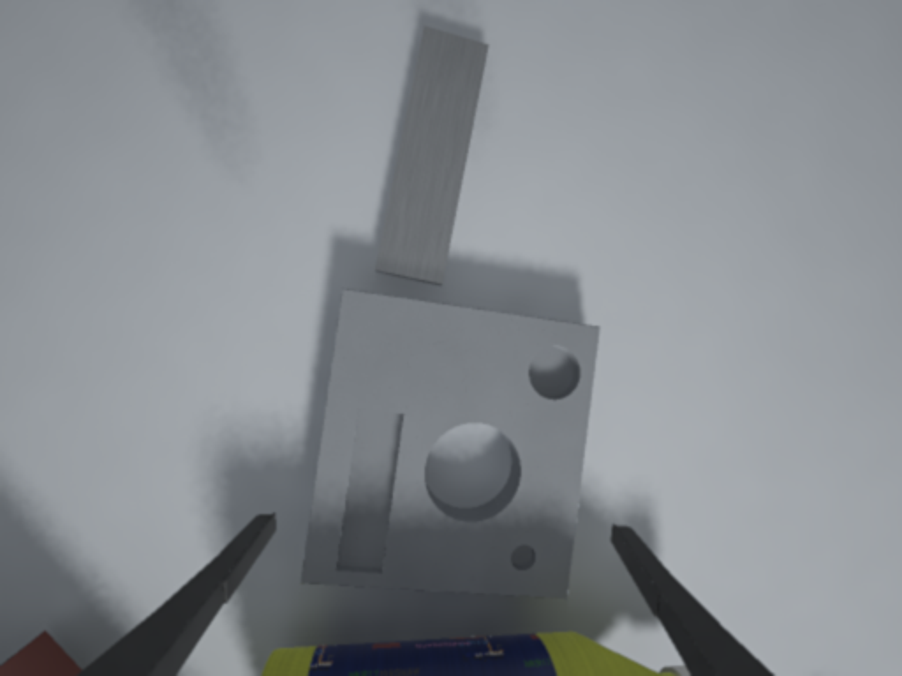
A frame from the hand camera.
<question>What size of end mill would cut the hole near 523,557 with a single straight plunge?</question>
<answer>10 mm</answer>
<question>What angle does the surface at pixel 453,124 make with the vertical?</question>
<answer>90°</answer>
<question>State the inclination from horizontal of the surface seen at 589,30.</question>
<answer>0°</answer>
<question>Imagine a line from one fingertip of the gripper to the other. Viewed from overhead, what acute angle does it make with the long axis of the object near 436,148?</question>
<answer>81°</answer>
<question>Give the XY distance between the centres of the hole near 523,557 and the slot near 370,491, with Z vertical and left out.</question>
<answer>67 mm</answer>
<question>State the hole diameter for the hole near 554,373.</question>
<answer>22 mm</answer>
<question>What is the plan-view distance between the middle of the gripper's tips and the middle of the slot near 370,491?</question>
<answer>24 mm</answer>
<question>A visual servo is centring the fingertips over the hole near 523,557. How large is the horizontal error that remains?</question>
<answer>56 mm</answer>
